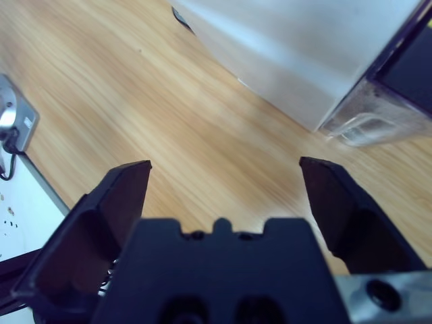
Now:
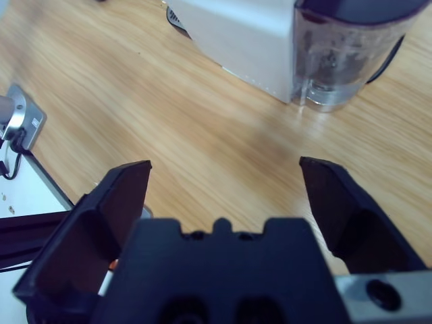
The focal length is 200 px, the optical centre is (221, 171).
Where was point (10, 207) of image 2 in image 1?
[9, 208]
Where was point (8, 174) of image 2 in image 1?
[4, 174]
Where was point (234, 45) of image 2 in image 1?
[258, 72]
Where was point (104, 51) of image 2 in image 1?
[98, 44]
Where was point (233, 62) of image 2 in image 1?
[252, 81]
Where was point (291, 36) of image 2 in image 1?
[341, 94]
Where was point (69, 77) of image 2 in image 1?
[61, 72]
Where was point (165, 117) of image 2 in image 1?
[169, 130]
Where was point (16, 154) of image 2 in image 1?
[10, 154]
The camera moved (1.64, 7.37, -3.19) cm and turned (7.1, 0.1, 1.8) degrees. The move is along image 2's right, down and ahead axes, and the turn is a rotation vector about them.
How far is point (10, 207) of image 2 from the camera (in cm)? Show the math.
Same point in image 1: (9, 208)
Lens distortion: too large to triangulate
Depth: about 49.5 cm
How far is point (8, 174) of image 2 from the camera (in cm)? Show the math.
Same point in image 1: (4, 174)
Lens distortion: too large to triangulate
Depth: about 50.2 cm
